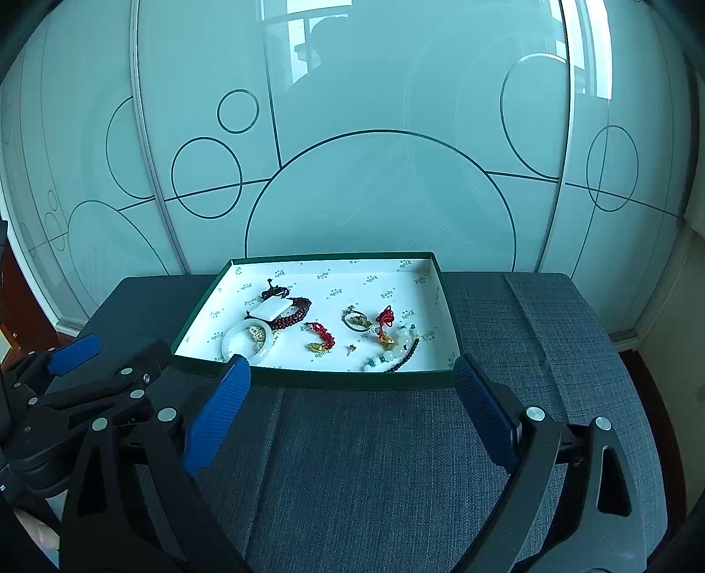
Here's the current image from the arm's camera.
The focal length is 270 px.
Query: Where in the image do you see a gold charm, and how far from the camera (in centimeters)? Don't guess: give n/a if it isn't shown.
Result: (316, 347), 31.0 centimetres
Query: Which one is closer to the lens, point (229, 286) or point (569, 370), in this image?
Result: Point (569, 370)
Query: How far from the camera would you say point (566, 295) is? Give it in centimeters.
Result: 34.8 centimetres
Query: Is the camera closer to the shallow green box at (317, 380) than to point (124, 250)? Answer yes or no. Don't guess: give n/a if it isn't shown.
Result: Yes
